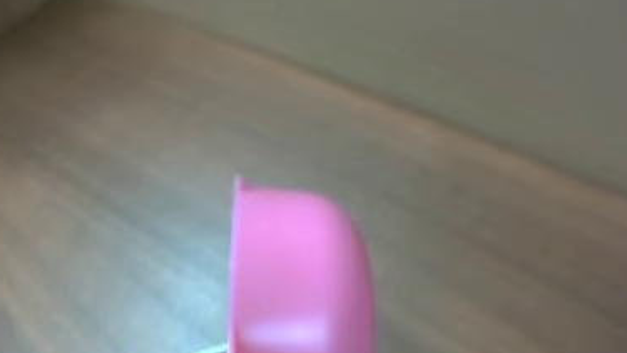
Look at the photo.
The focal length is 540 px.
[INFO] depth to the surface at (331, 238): 13.5 cm
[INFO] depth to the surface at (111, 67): 66.7 cm
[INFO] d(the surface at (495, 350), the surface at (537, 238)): 9.6 cm
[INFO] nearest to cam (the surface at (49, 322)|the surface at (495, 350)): the surface at (495, 350)
